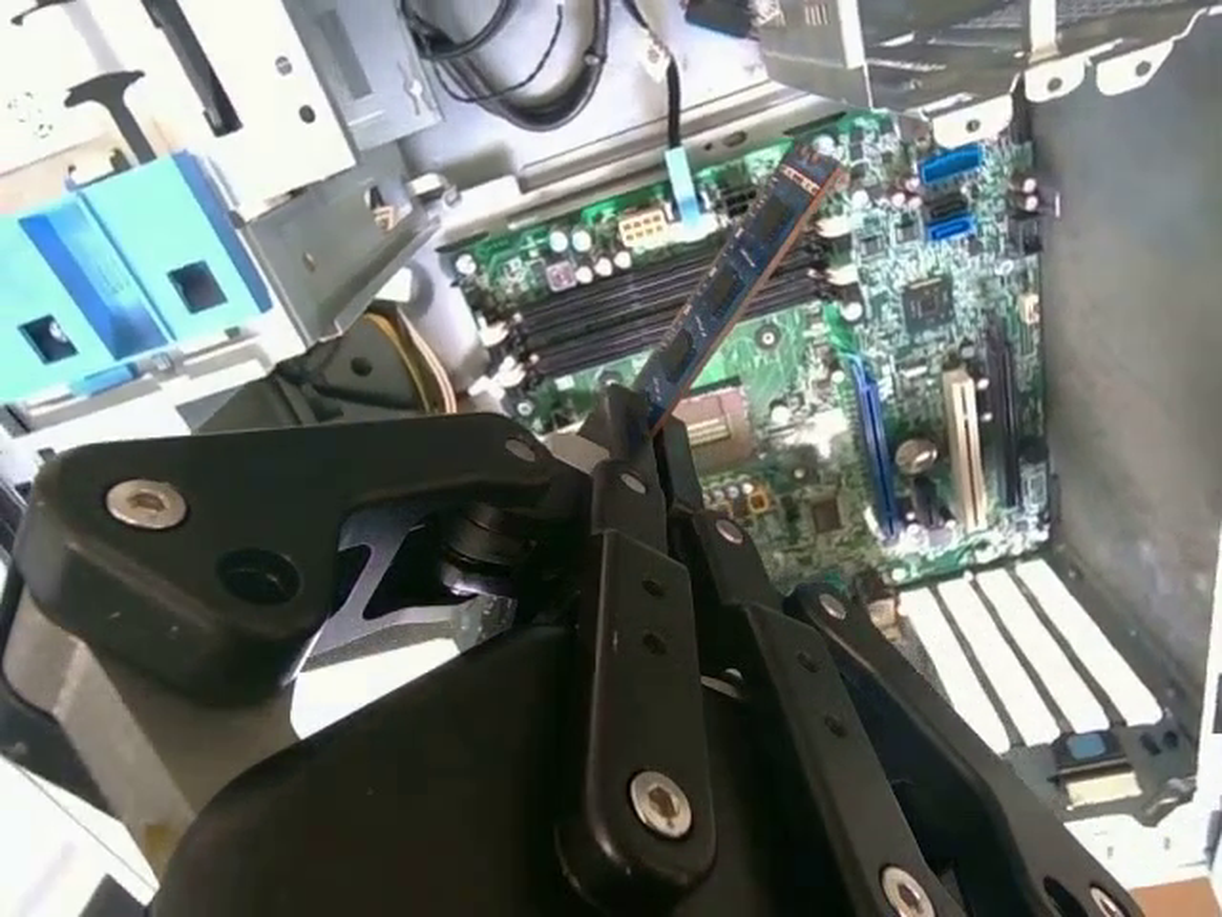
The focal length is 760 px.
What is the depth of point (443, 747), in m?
0.067
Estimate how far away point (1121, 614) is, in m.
0.349
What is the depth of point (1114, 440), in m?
0.313
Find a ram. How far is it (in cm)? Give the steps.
Pixel: (745, 277)
Opposite edges: (646, 393), (822, 156)
Span in pixels = √((822 − 646)² + (393 − 156)²) = 295 px
True span ≈ 5.5 cm
Distance = focal length × true span ÷ span in pixels = 760 × 5.5 ÷ 295 = 14.2 cm
